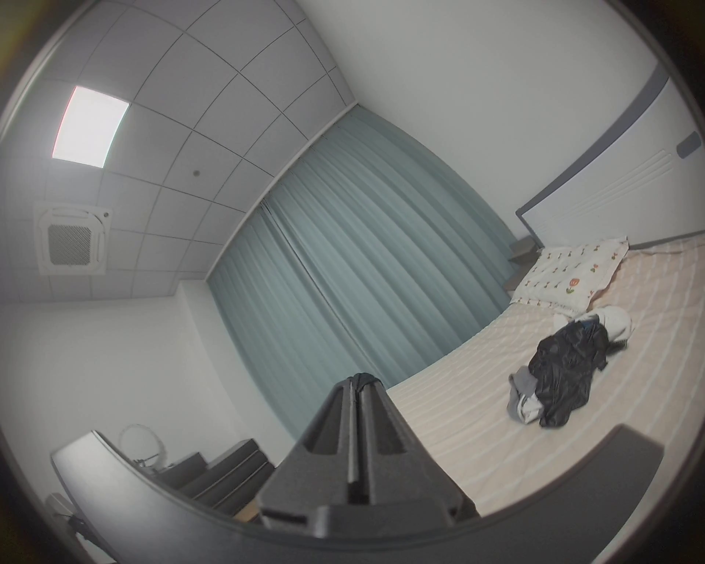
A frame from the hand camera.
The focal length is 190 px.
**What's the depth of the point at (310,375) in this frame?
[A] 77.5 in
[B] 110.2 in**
A

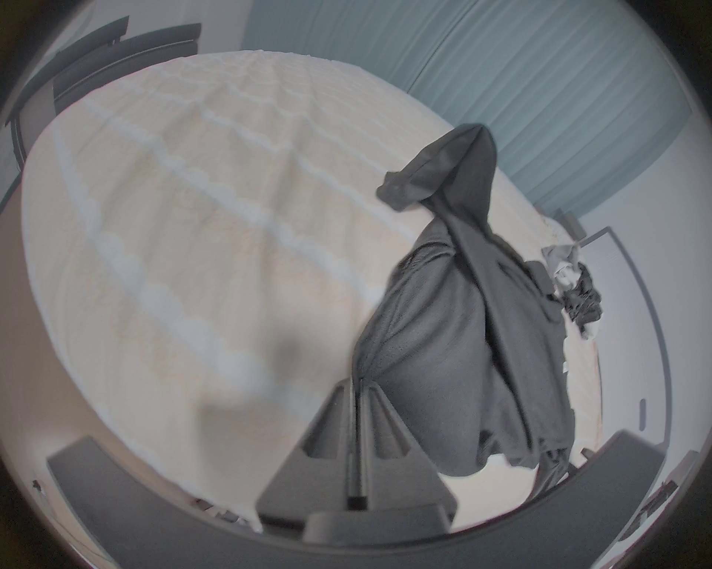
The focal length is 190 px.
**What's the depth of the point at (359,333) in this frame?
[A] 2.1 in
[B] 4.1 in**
B

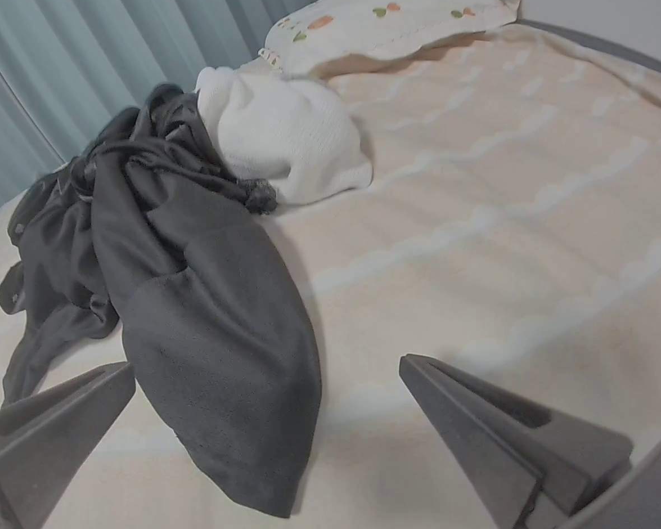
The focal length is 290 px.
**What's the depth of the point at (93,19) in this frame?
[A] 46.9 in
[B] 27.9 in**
B

